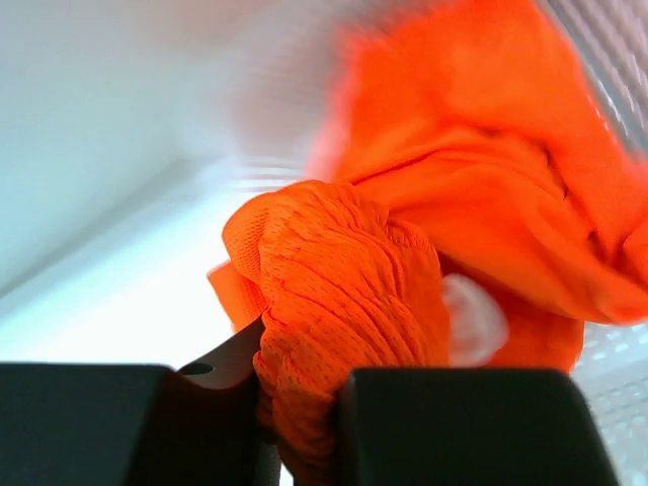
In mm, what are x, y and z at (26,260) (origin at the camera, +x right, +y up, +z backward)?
(-328, -13, -432)

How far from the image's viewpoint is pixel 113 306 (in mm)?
461

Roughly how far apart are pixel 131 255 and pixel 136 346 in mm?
104

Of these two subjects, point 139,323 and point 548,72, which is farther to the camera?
point 139,323

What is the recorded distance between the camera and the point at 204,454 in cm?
4.7

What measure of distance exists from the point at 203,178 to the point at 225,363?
0.356m

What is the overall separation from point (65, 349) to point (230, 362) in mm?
520

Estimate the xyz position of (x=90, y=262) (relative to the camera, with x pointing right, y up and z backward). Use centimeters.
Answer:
(-27.9, -1.6, -46.9)

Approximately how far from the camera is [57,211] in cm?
36.8

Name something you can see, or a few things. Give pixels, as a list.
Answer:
- orange shorts [354, 294]

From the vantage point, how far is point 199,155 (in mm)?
366

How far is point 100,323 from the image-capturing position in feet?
1.535

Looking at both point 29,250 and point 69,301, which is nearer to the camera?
point 29,250

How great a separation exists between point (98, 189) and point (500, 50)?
1.158 feet

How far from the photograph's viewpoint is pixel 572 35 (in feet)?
0.911

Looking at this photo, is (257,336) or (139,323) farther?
(139,323)

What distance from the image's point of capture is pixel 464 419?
1.23 inches

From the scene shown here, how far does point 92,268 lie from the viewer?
472mm
